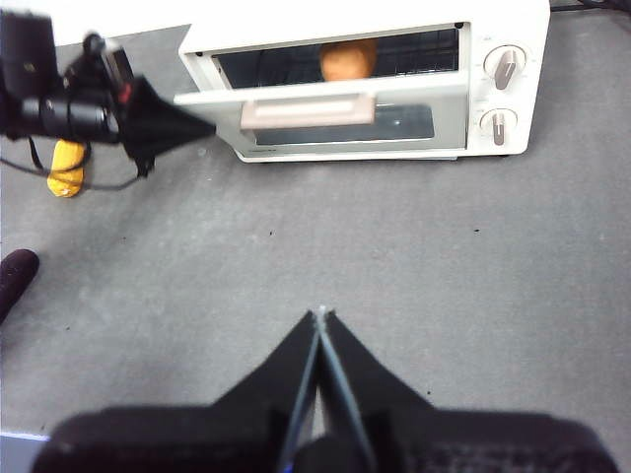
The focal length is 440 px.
Q1. Could you check if the potato at [347, 59] is closer to the camera than 30 centimetres?
A1. no

Q2. Could you check if the spot at pixel [380, 373] is closer to the camera than 22 centimetres?
A2. yes

Q3. Could you check if the spot at pixel [224, 149] is closer to the camera than 30 centimetres?
A3. no

Q4. Could you check if the spot at pixel [604, 184] is closer to the camera than 100 centimetres?
A4. yes

Q5. Could you check if the spot at pixel [92, 38] is closer to the camera than 100 centimetres?
A5. yes

Q6. Could you check if the spot at pixel [60, 337] is closer to the camera than 23 centimetres?
A6. no

Q7. I'd like the distance from the camera to the spot at pixel [72, 161]. (Unit: centimeters) Don't use digits.
A7. seventy centimetres

